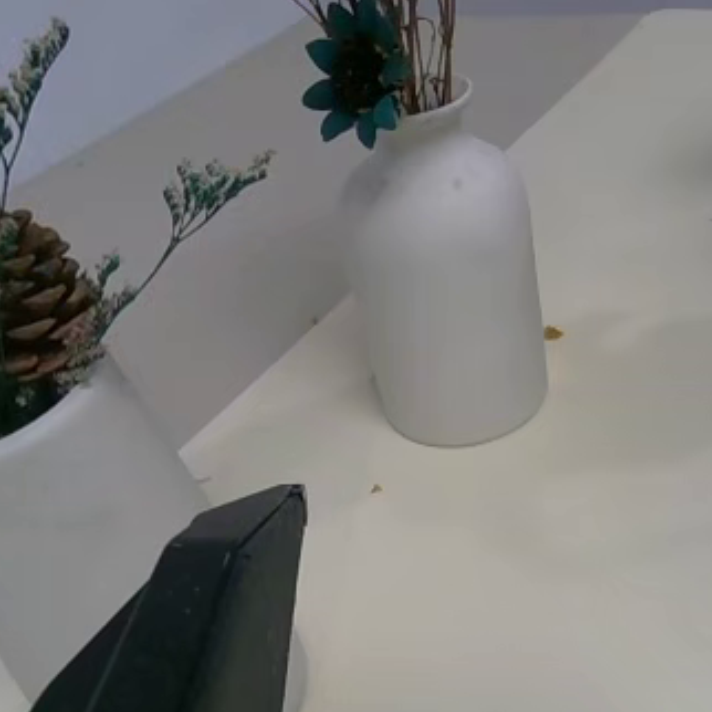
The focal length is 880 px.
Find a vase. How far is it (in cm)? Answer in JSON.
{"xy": [434, 211], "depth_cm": 30.4}
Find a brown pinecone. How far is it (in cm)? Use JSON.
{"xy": [47, 299], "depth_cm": 18.7}
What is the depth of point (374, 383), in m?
0.415
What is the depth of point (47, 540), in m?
0.202
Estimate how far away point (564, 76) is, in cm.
66.6
